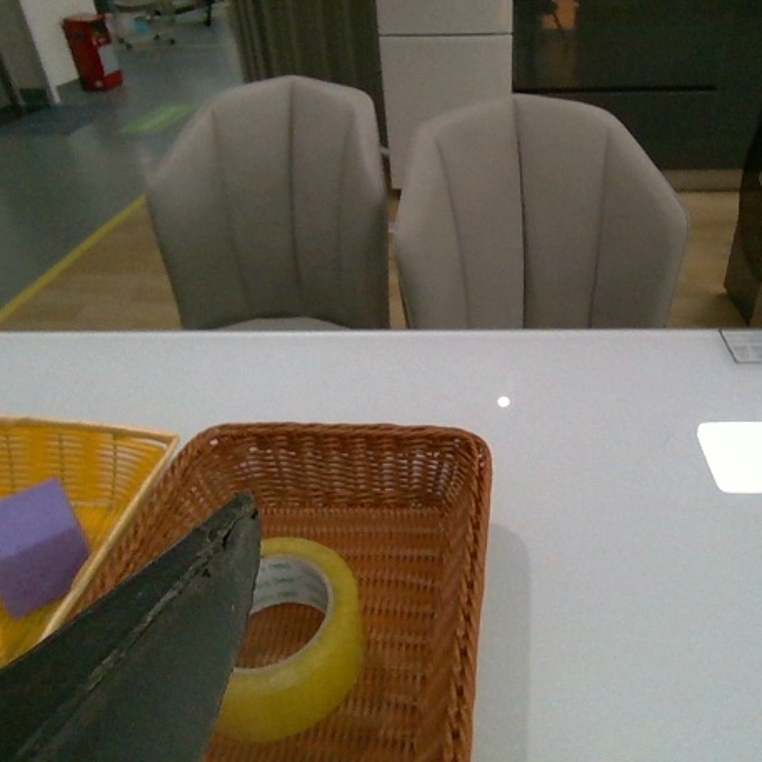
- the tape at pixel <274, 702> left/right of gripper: left
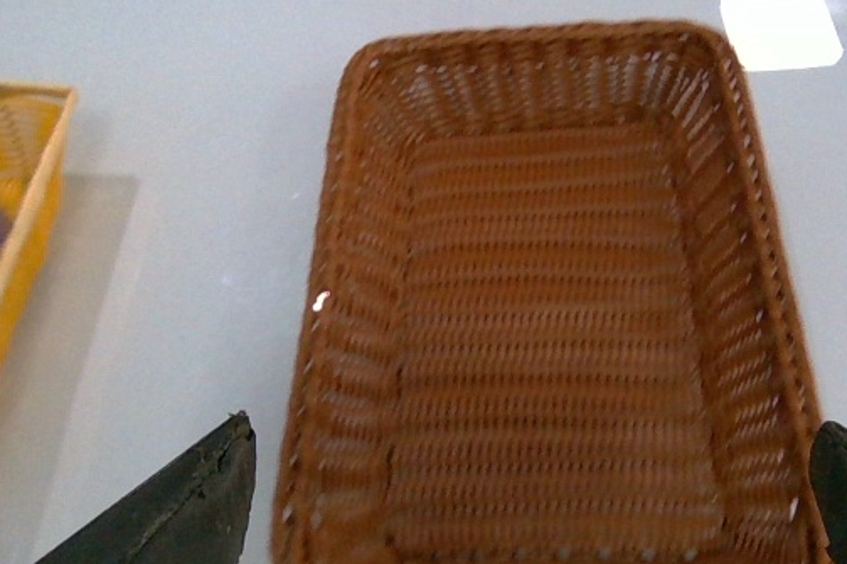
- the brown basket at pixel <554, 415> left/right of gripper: right
